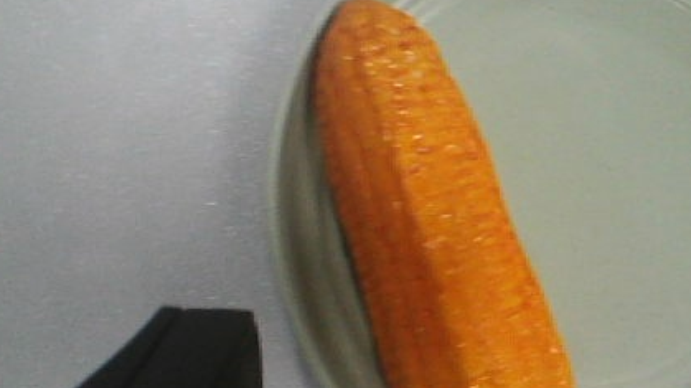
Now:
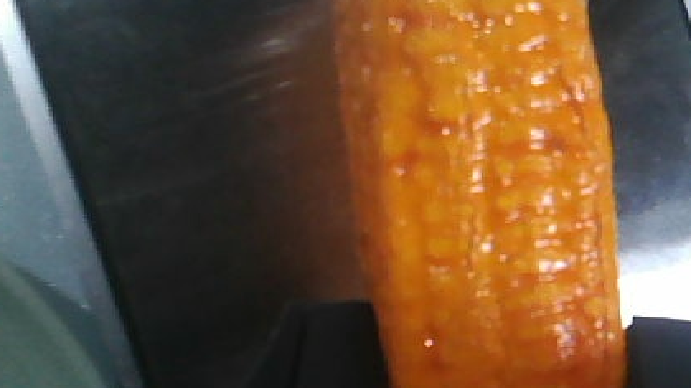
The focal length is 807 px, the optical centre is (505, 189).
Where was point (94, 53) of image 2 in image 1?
out of view
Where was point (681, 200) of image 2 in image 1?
out of view
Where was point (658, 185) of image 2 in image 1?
out of view
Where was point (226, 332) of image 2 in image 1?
out of view
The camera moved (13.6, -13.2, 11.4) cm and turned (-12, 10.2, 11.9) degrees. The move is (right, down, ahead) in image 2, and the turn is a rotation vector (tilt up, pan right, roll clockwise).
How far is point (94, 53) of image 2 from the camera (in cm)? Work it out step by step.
Same point in image 1: out of view, so can't triangulate
Estimated depth ≈ 14.8 cm
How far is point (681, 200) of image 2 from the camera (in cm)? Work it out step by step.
Same point in image 1: out of view, so can't triangulate
Estimated depth ≈ 19.2 cm
